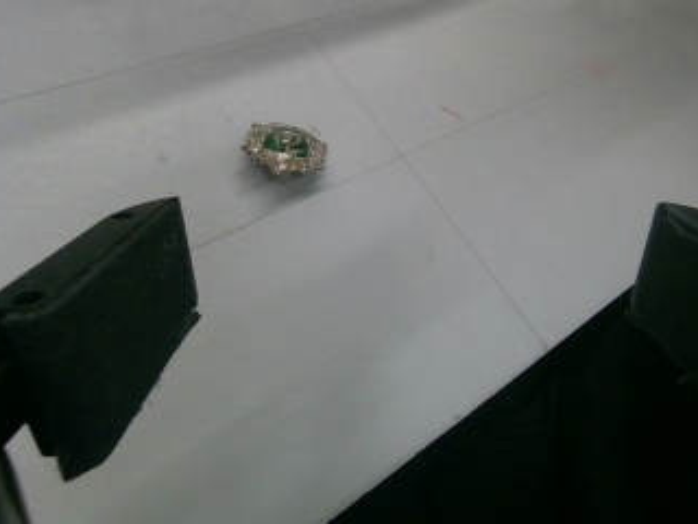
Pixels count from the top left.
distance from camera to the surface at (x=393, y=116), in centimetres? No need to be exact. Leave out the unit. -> 23
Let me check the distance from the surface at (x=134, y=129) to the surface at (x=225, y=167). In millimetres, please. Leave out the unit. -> 40
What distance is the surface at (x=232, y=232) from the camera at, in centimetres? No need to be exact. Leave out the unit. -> 19
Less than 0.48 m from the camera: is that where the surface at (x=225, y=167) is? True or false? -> True.
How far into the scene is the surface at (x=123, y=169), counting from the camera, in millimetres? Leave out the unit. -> 193
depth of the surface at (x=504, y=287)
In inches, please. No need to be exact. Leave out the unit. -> 8
